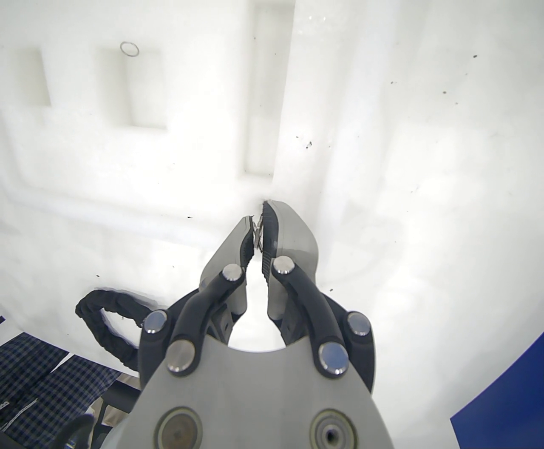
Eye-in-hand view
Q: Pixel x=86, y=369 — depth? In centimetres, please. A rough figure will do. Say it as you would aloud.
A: Sixty-eight centimetres.
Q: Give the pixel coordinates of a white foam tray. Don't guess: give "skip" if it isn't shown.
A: x=77, y=178
